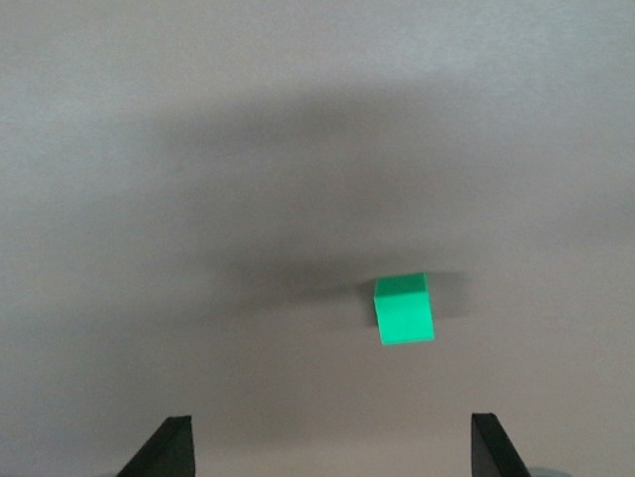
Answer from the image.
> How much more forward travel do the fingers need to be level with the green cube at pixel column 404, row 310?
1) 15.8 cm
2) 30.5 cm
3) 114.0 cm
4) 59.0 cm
1
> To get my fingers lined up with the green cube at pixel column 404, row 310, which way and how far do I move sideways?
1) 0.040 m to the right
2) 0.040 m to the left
1
